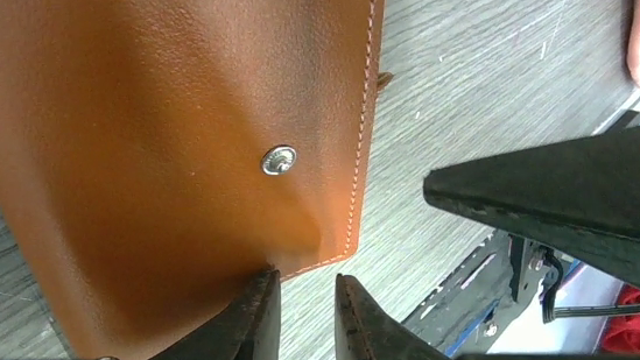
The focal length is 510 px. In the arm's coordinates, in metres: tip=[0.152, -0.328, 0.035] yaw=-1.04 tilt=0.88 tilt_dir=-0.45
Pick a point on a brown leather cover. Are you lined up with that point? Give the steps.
Brown leather cover: at (153, 56)
Going straight down, the gripper lands at: (301, 278)
Offset right in the image: about -0.045 m
Offset up in the image: about 0.068 m
Image right, in the arm's axes = (cos(yaw), sin(yaw)) = (cos(-1.04), sin(-1.04)) = (0.506, -0.862)
Image up, in the arm's axes = (-sin(yaw), cos(yaw)) = (0.862, 0.506)
Move = offset right * image right + offset up * image up = -0.045 * (0.506, -0.862) + 0.068 * (0.862, 0.506) = (0.036, 0.073) m
New position = tip + move = (0.152, -0.328) + (0.036, 0.073) = (0.188, -0.255) m
Distance to move = sqrt(0.036^2 + 0.073^2) = 0.081 m
Lined up (within 0.02 m)? 0.081 >= 0.02, so no
